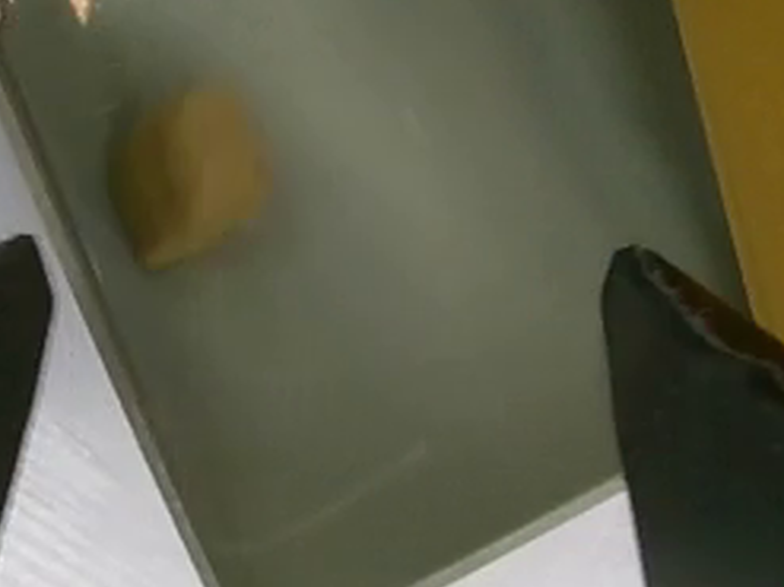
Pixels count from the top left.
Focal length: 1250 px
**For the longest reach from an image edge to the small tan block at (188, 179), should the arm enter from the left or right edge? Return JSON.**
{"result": "right"}

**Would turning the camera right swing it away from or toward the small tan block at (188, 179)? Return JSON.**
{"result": "away from"}

